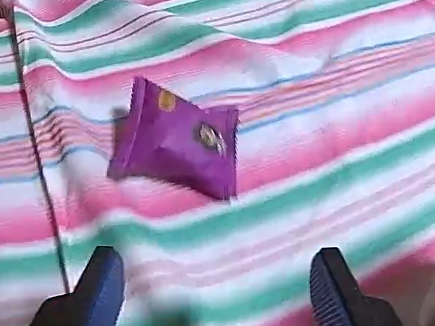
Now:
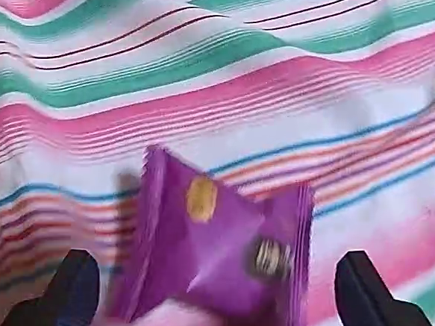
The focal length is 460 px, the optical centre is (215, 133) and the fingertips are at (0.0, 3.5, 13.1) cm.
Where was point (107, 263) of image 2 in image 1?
[108, 156]
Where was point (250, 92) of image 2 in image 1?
[199, 62]
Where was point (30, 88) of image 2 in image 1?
[55, 59]
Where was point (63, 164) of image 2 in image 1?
[79, 101]
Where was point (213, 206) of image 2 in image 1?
[174, 105]
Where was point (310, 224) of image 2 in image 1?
[236, 132]
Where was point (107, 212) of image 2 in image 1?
[108, 130]
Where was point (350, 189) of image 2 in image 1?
[265, 114]
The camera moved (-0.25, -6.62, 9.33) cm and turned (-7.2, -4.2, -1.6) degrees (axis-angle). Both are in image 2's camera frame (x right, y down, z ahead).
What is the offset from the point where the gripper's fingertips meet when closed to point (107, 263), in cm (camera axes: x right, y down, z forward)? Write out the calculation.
In image 1: (108, 156)
Lens distortion: small
Corrected for the turn = (108, 156) rotated by (7.2, 4.2, 1.6) degrees = (143, 96)
Disparity in y = 96 - 263 = -167 px
Pixels from centre = 96 - 133 = -37 px
Depth = (focal length * move down - pixels from centre * move ahead) / disparity = (460 * (-6.62) - (-37) * 9.33) / (-167) = (-3045.2 - (-345.21)) / (-167) = -2699.99 / (-167) = 16.2 cm
Right of the camera ≈ -4.0 cm
Down from the camera ≈ 4.8 cm
From the fingertips = (right, down, depth) - fingertips = (-4.0, 4.8, 16.2) - (0.0, 3.5, 13.1) = (-4.0, 1.3, 3.1) cm
Between the fingers? no
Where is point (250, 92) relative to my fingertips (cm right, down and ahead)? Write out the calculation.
In image 1: (199, 62)
Lens distortion: small
Corrected for the turn = (199, 62) rotated by (7.2, 4.2, 1.6) degrees = (236, 1)
Disparity in y = 1 - 92 = -91 px
Pixels from centre = 1 - 133 = -132 px
Depth = (focal length * move down - pixels from centre * move ahead) / disparity = (460 * (-6.62) - (-132) * 9.33) / (-91) = (-3045.2 - (-1231.56)) / (-91) = -1813.64 / (-91) = 19.9 cm
Right of the camera = (x - centre x) * depth / focal length = (250 - 215) * 19.9 / 460 = 1.5 cm
Down from the camera = (y - centre y) * depth / focal length = (92 - 133) * 19.9 / 460 = -1.8 cm
From the fingertips = (right, down, depth) - fingertips = (1.5, -1.8, 19.9) - (0.0, 3.5, 13.1) = (1.5, -5.3, 6.8) cm
Between the fingers? no
